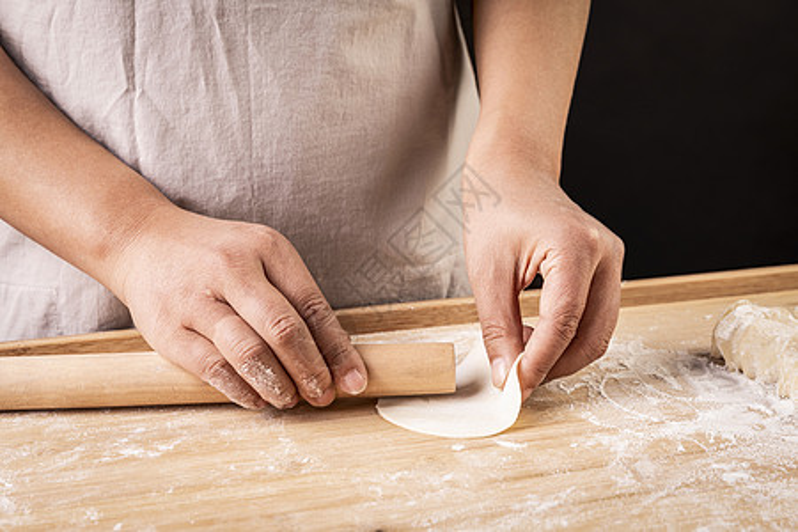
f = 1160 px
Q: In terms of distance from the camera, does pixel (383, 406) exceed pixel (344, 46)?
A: no
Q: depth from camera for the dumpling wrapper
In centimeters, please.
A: The depth is 70.6 centimeters.
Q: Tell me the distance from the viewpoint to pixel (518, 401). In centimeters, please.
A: The camera is 67.1 centimeters from pixel (518, 401).
